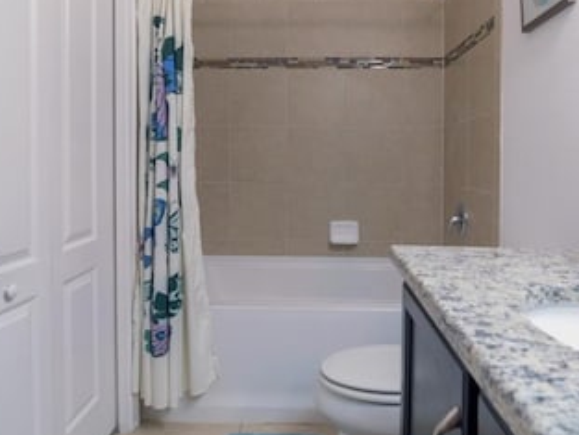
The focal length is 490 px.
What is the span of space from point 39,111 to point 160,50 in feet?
2.09

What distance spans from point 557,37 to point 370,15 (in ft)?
4.83

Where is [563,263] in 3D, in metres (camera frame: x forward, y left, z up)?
(0.95, -0.53, -0.09)

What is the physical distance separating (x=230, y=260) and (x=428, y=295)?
210 cm

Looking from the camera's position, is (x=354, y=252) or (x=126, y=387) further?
(x=354, y=252)

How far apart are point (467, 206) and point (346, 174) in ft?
2.46

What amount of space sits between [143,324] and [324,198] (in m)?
1.23

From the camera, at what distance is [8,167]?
4.04 feet

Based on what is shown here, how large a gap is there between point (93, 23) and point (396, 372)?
60.8 inches

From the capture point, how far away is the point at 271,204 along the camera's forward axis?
9.11 ft

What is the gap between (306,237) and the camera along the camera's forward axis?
2.78 meters

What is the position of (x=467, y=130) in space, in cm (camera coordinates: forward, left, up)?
(221, -82, 41)

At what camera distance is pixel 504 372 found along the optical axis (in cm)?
49

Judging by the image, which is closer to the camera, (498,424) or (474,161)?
(498,424)

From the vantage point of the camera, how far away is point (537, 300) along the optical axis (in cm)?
76

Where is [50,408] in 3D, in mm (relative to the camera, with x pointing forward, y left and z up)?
(1483, 688, -544)

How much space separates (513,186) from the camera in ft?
5.50

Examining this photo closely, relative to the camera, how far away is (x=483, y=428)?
1.92ft

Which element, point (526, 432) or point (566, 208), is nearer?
point (526, 432)

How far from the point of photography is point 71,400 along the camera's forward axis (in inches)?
63.6

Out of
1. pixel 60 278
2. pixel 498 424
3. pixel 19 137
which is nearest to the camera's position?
pixel 498 424

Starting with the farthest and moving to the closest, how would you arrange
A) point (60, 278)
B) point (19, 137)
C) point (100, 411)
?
point (100, 411)
point (60, 278)
point (19, 137)

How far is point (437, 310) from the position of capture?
2.32 feet
